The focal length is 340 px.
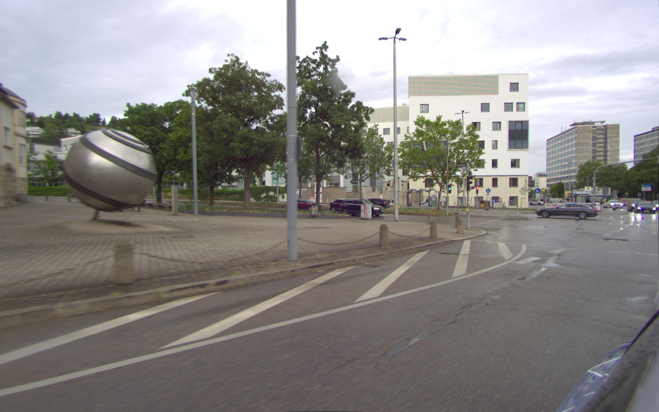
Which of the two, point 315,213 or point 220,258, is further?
point 315,213

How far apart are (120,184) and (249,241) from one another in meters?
5.30

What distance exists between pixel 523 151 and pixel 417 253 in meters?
70.8

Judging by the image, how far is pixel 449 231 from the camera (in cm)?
1713

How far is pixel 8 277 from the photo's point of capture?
565cm

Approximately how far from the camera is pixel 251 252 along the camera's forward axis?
8660mm

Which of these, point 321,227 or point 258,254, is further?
point 321,227

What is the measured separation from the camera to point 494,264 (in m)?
8.52

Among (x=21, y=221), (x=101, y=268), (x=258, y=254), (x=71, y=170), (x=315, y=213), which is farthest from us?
(x=315, y=213)

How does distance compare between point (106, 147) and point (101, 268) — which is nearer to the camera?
point (101, 268)

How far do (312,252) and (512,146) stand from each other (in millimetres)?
72930

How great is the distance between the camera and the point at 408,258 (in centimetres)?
933

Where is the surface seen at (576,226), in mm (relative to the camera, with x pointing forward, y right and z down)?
(21214, 15664, 1480)

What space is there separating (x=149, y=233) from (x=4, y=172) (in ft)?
82.9

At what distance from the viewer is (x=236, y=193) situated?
64.8m

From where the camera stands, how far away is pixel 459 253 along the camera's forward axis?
34.9ft

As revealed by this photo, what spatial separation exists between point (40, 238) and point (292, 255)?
316 inches

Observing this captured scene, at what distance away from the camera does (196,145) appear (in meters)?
24.4

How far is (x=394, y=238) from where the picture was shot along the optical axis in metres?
12.7

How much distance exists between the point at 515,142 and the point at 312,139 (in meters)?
60.3

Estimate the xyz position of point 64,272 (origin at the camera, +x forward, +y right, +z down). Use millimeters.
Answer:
(6109, -4683, 1219)

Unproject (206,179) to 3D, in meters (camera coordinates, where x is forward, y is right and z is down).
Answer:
(32.28, -11.25, -2.11)

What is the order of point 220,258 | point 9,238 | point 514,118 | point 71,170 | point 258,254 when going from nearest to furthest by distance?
point 220,258, point 258,254, point 9,238, point 71,170, point 514,118
